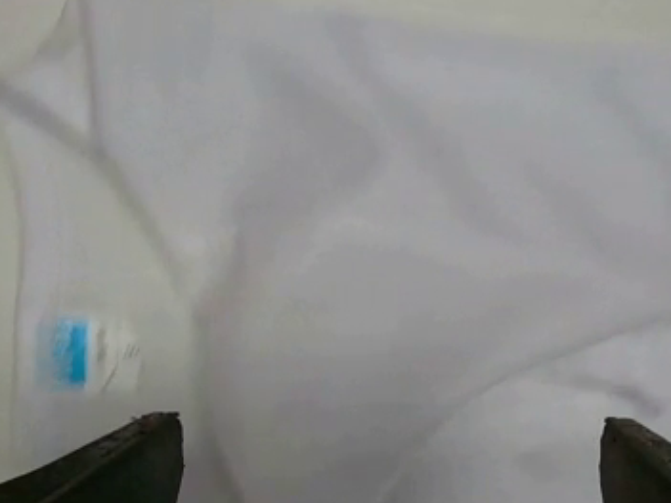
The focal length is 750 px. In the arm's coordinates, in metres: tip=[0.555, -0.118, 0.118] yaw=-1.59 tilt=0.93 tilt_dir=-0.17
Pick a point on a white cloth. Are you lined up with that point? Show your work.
White cloth: pixel (396, 251)
Going straight down, the gripper lands at: (340, 410)
Gap right in the picture ≈ 0.019 m
Gap up in the picture ≈ 0.053 m
Picture right, in the arm's axes = (cos(yaw), sin(yaw)) = (cos(-1.59), sin(-1.59)) = (-0.019, -1.000)
Picture up, in the arm's axes = (-sin(yaw), cos(yaw)) = (1.000, -0.019)
Move = gap right × picture right + gap up × picture up = 0.019 × (-0.019, -1.000) + 0.053 × (1.000, -0.019) = (0.053, -0.020) m
Target = tip + move = (0.555, -0.118) + (0.053, -0.020) = (0.608, -0.138) m
Length of the move = √(0.053² + (-0.020)²) = 0.057 m
Lined up (within 0.02 m)? 0.057 ≥ 0.02, so no
